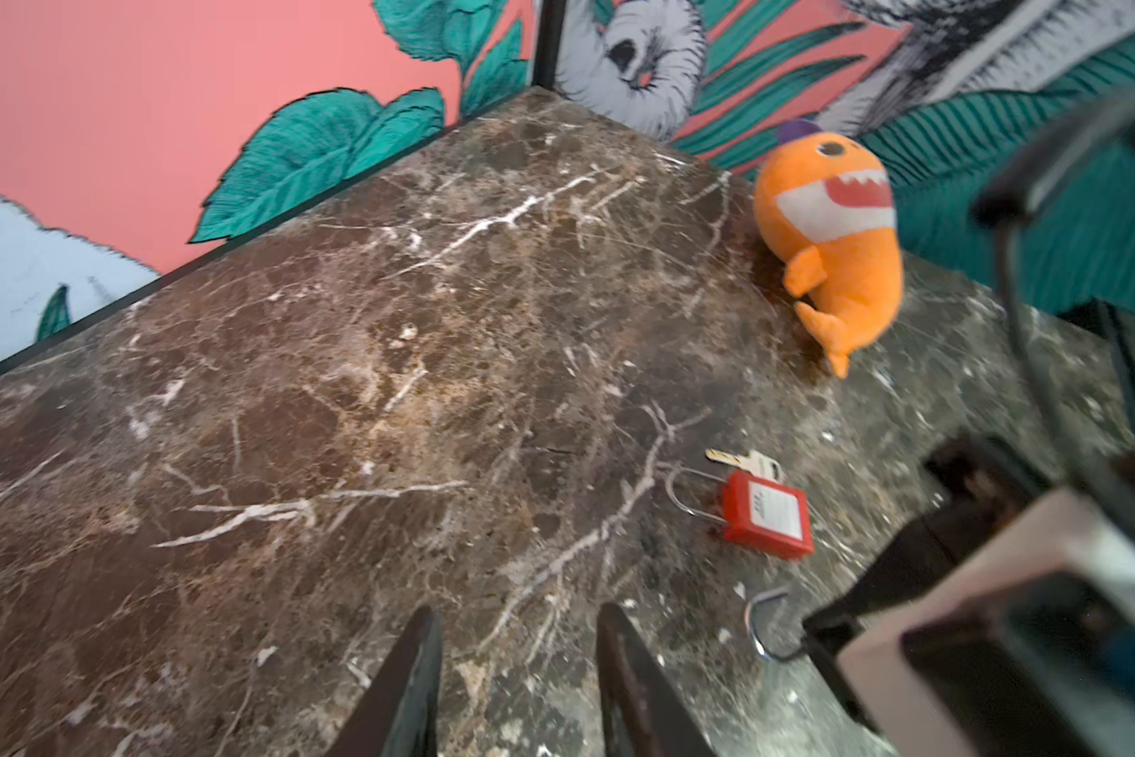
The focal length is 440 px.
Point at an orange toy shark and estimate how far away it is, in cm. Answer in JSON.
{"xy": [824, 213], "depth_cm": 39.0}
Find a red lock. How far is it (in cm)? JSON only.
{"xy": [764, 522], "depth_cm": 26.7}
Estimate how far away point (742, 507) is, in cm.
27.1
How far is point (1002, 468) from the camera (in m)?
0.139
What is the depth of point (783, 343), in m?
0.389
